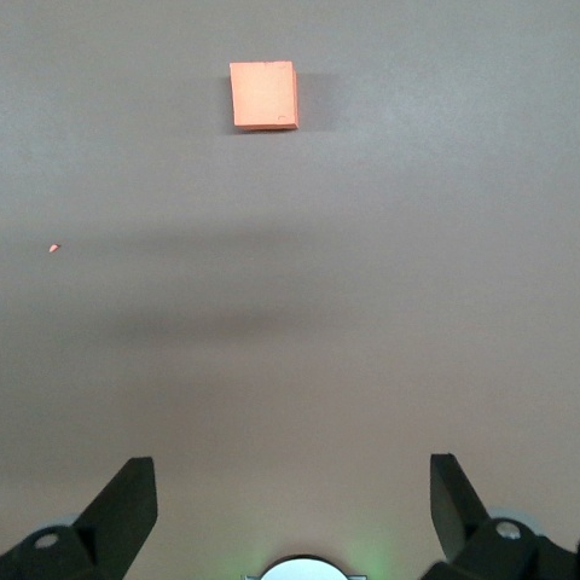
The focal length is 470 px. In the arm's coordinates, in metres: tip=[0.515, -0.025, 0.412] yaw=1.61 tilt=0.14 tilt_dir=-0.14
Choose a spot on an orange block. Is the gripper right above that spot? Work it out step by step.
Orange block: at (264, 85)
Where the gripper would land: (320, 254)
Error right in the picture: about -0.055 m
Error up in the picture: about 0.185 m
Picture right, in the arm's axes = (cos(yaw), sin(yaw)) = (cos(1.61), sin(1.61)) = (-0.039, 0.999)
Picture up, in the arm's axes = (-sin(yaw), cos(yaw)) = (-0.999, -0.039)
Move = error right * picture right + error up * picture up = -0.055 * (-0.039, 0.999) + 0.185 * (-0.999, -0.039) = (-0.183, -0.062) m
New position = tip + move = (0.515, -0.025) + (-0.183, -0.062) = (0.332, -0.087) m
Length of the move = sqrt((-0.183)^2 + (-0.062)^2) = 0.193 m
Lined up (within 0.02 m)? 0.193 >= 0.02, so no
